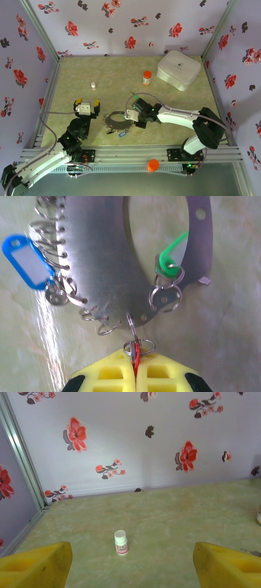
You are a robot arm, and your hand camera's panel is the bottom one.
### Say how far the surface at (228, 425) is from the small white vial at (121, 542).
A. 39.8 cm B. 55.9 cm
B

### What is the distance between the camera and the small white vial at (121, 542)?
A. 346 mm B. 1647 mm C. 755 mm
A

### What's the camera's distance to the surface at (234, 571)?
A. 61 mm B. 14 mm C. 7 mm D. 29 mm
A

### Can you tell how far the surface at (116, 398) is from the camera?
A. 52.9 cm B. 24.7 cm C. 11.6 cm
A

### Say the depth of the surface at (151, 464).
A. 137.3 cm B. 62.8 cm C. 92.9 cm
B

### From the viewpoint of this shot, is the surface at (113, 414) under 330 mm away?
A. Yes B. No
B

